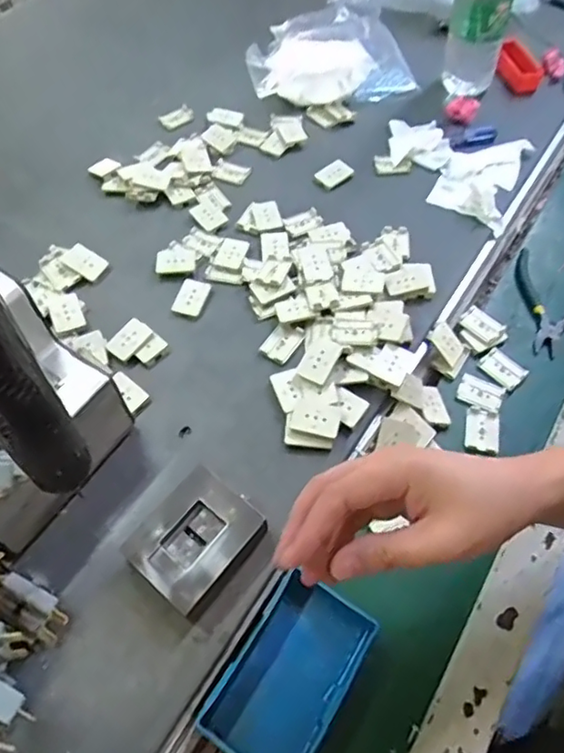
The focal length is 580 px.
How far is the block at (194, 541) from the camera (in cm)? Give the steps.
Endpoints: (235, 493), (152, 586)
Actual size: about 8.8 cm
Size in the image = sqrt((235 - 152)^2 + (586 - 493)^2) = 125 px
Distance from the camera = focal length * actual size / size in the image = 580 * 8.8 / 125 = 40.8 cm
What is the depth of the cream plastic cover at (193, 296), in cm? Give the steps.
Endpoints: (199, 281), (183, 316)
Actual size: about 3.7 cm
Size in the image = sqrt((199 - 183)^2 + (316 - 281)^2) = 38 px
Distance from the camera = focal length * actual size / size in the image = 580 * 3.7 / 38 = 56.5 cm
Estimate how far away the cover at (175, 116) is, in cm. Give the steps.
Endpoints: (161, 126), (192, 110)
Actual size: about 4.3 cm
Size in the image = sqrt((192 - 161)^2 + (126 - 110)^2) = 35 px
Distance from the camera = focal length * actual size / size in the image = 580 * 4.3 / 35 = 71.3 cm
